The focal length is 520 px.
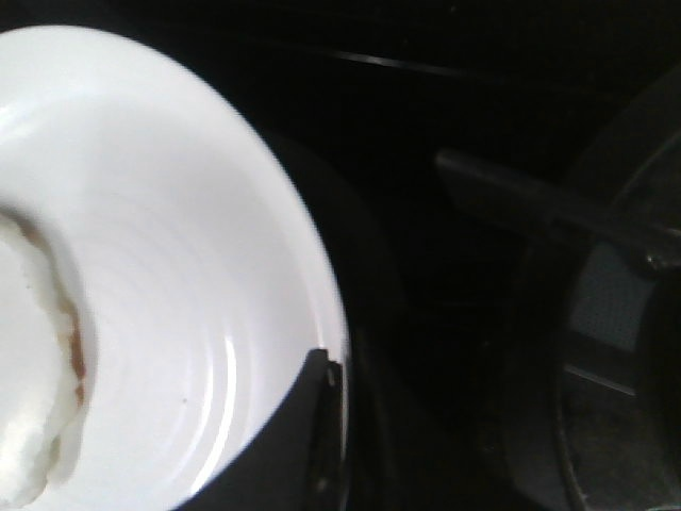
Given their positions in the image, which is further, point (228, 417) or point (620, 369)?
point (228, 417)

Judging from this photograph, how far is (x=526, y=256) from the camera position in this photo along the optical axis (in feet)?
0.430

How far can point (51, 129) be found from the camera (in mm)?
161

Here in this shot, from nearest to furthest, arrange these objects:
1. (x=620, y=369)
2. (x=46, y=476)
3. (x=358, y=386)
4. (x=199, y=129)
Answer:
(x=358, y=386)
(x=620, y=369)
(x=199, y=129)
(x=46, y=476)

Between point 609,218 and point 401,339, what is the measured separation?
0.063m

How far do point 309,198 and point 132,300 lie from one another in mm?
61

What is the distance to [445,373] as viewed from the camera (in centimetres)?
14.4

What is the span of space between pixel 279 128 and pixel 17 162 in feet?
0.271

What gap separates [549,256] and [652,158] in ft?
0.103

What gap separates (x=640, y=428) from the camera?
0.120m

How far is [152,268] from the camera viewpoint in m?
0.155

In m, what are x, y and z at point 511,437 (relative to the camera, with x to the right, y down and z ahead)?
(0.043, 0.047, 0.129)

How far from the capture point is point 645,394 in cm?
12.0

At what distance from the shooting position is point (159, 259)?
0.154 m

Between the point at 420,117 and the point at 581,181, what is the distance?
0.049 metres

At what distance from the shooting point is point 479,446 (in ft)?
0.453

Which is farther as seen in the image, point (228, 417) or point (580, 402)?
point (228, 417)

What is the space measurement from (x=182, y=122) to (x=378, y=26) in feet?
0.215

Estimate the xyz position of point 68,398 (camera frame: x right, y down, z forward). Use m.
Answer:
(-0.084, 0.048, 0.165)

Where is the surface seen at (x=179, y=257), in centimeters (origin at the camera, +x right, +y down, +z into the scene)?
(-4.6, 0.4, 15.2)

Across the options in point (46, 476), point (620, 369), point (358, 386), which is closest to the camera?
point (358, 386)

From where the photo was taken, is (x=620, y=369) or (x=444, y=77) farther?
(x=444, y=77)

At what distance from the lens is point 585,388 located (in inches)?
4.88
